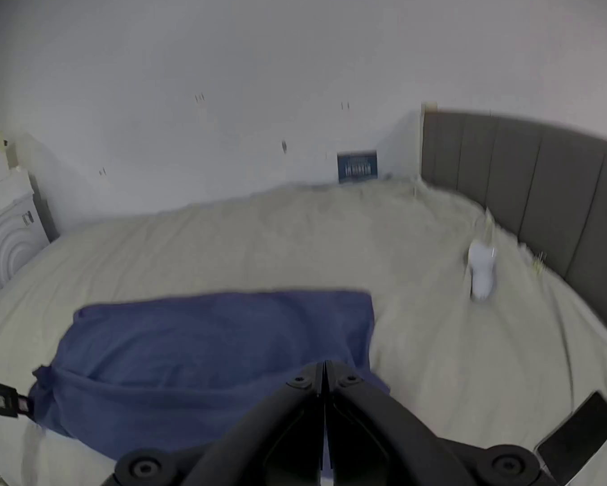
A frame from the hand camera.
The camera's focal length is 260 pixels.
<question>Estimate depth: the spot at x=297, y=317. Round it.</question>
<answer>0.37 meters</answer>
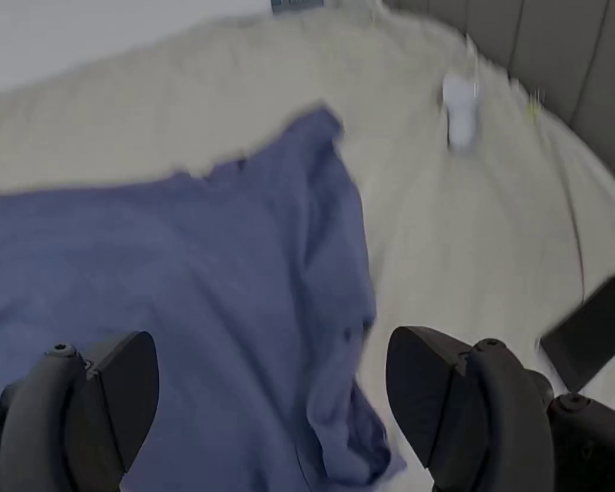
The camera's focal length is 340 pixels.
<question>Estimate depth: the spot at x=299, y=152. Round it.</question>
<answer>0.40 meters</answer>
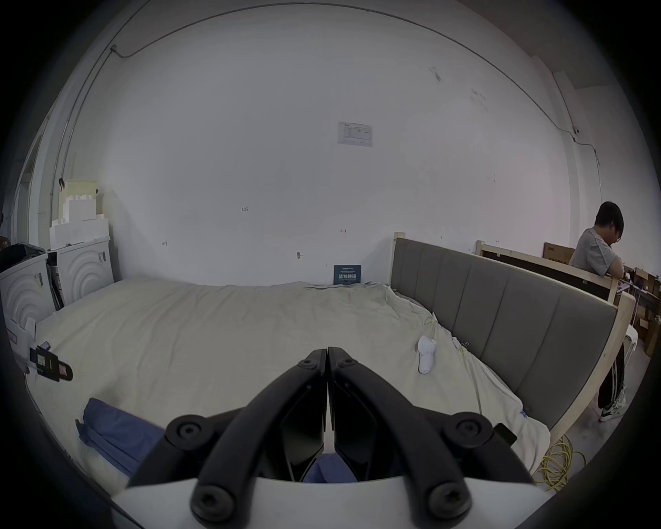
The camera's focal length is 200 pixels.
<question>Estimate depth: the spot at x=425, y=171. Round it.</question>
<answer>1.17 meters</answer>
